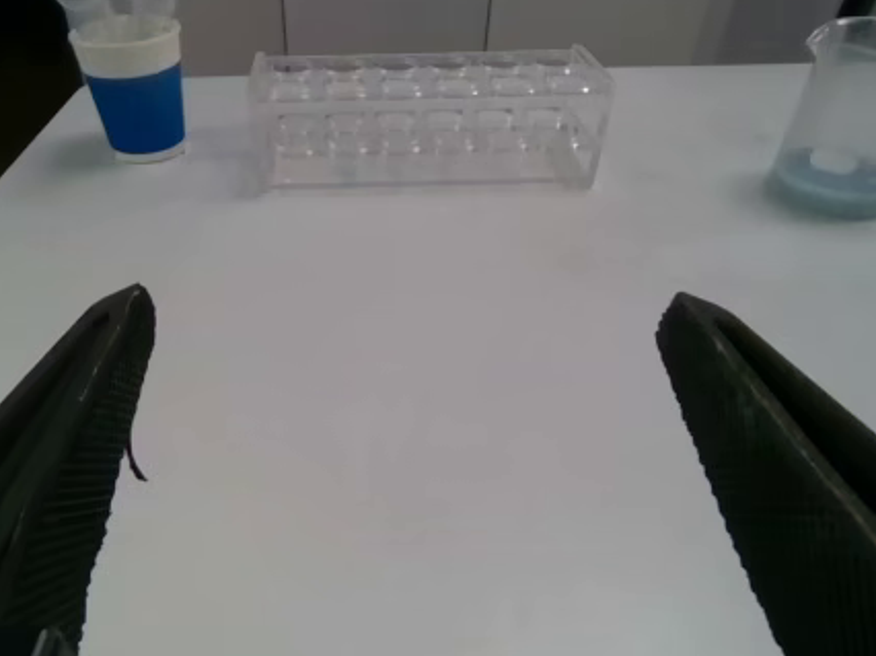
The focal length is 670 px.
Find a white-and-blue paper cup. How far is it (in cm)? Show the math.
Location: (130, 66)
Edge pixels: (124, 15), (131, 160)
Apparent size = √((131 - 124)² + (160 - 15)²) = 145 px
Physical size ≈ 10.3 cm
Depth = focal length · physical size / apparent size = 670 · 10.3 / 145 = 47.6 cm
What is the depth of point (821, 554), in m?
0.076
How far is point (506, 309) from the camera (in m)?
0.363
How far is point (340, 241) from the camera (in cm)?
41.8
